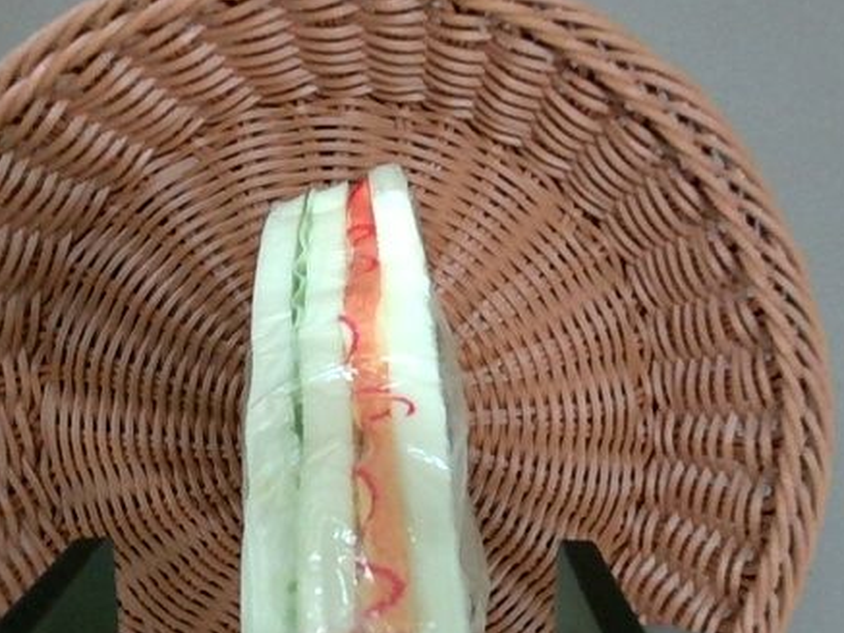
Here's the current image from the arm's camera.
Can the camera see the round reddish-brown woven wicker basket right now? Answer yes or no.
Yes.

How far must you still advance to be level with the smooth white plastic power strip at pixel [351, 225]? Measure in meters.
There isn't a smooth white plastic power strip in this view.

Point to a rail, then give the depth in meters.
This photo doesn't show any rail.

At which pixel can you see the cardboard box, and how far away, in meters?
I don't see the cardboard box anywhere in the frame.

